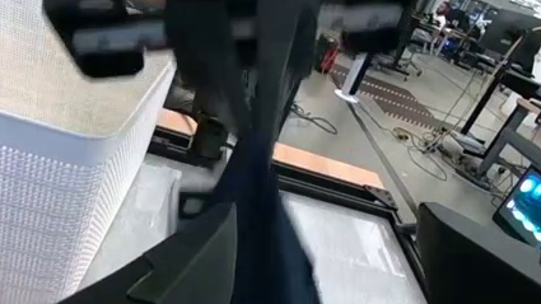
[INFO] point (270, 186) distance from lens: 17.2 centimetres.
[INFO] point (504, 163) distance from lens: 357.4 centimetres.
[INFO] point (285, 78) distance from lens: 19.1 centimetres.
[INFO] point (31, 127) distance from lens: 28.1 centimetres.
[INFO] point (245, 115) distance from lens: 18.5 centimetres.
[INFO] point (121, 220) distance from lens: 53.7 centimetres.
